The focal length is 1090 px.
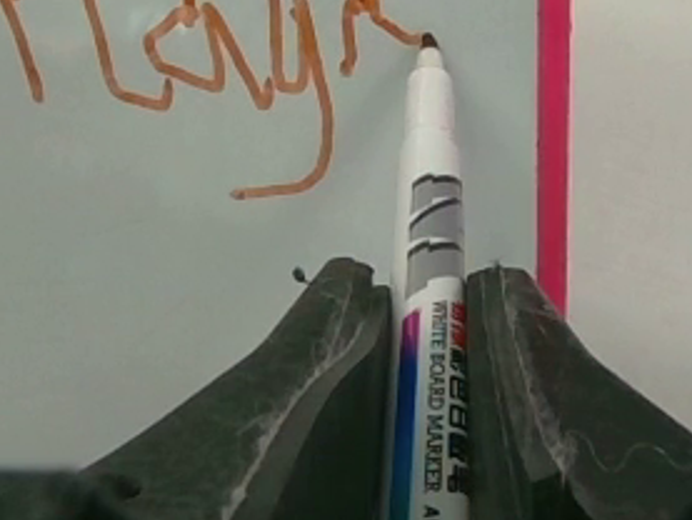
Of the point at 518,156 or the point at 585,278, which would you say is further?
the point at 585,278

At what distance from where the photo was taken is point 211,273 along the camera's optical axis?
22.5cm

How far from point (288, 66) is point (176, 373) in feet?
0.244

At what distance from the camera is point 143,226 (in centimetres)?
22.0

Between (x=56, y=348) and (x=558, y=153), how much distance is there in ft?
0.368

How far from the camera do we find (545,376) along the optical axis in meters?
0.099

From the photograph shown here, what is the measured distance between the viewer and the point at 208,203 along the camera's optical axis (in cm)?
21.7

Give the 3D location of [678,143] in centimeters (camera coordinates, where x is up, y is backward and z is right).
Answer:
(4.5, -40.7, 12.8)

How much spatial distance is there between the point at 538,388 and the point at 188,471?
32 millimetres

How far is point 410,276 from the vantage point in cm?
13.7

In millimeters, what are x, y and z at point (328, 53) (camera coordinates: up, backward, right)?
(38, -200, -3)

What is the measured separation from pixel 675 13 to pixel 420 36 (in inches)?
10.85

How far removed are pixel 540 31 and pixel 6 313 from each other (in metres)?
0.123

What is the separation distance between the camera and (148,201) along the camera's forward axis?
0.218 meters

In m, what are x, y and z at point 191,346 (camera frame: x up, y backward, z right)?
(-0.017, -0.234, -0.032)

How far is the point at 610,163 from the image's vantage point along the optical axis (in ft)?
1.330

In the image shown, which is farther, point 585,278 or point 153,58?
point 585,278

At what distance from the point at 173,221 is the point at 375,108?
0.154 feet

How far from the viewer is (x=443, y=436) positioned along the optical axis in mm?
116

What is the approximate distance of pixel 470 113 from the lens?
20.3cm
